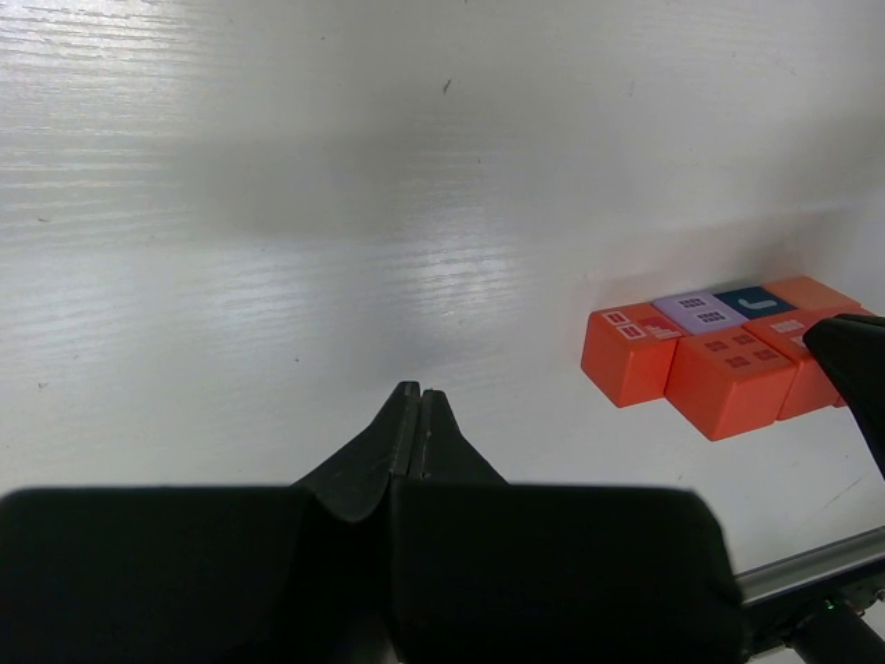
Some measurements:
- The purple block at (x=699, y=311) needs to end up where the dark blue block at (x=754, y=303) is; how far left/right, up/down and forward/back should it go by the camera's axes?
[A] left: 3 cm, up: 0 cm, forward: 1 cm [B] right: 3 cm, up: 0 cm, forward: 1 cm
- B
- Does the orange block at (x=729, y=383) have a width below 2 cm?
[A] Yes [B] No
- B
